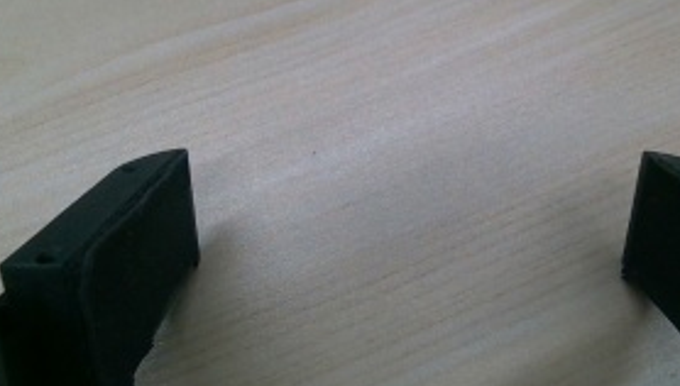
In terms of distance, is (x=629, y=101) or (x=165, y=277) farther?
(x=629, y=101)

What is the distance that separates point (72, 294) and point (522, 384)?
0.076 meters

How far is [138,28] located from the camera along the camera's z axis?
132 mm

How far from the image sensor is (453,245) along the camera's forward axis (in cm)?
10.8

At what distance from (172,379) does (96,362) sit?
3.7cm

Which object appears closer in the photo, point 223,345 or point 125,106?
point 223,345

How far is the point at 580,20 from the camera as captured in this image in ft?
0.418

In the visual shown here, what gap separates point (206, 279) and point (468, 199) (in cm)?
5.6

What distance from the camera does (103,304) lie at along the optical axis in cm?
6.8

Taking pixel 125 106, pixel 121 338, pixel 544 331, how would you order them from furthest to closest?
1. pixel 125 106
2. pixel 544 331
3. pixel 121 338

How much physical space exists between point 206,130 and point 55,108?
0.036m

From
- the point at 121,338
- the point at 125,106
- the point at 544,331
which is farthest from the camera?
the point at 125,106

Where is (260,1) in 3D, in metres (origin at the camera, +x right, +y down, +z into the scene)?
(-0.020, -0.049, 0.133)

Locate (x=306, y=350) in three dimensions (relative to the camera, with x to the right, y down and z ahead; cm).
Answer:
(-0.6, 2.9, 10.2)

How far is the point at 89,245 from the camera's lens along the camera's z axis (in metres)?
0.066

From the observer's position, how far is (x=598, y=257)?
0.105 meters

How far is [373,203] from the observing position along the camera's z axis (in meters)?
0.112

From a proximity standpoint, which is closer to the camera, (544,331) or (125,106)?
(544,331)

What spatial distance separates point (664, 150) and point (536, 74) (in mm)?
32

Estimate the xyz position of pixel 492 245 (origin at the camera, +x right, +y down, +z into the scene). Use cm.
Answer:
(3.1, 1.1, 10.7)

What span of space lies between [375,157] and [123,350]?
63 mm

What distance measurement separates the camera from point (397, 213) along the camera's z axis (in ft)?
0.364

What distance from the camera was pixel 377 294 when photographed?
0.105 meters
